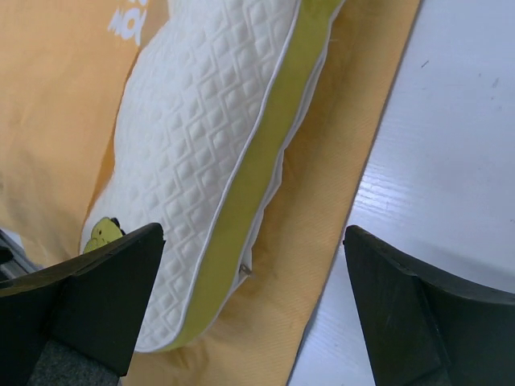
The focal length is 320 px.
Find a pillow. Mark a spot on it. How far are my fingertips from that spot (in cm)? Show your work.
Where the fingertips would meet: at (252, 230), depth ≈ 14.9 cm
Pillow: at (220, 84), depth ≈ 19.5 cm
Forward = object depth − fingertip depth = 19.5 − 14.9 = 4.6 cm
Right of the fingertips ≈ -2.2 cm
Down from the fingertips ≈ -8.5 cm
Total distance = √(forward² + right² + down²) = √(4.6² + (-2.2)² + (-8.5)²) = 9.9 cm
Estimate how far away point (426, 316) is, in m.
0.07
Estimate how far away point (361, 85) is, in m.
0.24
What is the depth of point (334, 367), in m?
0.24
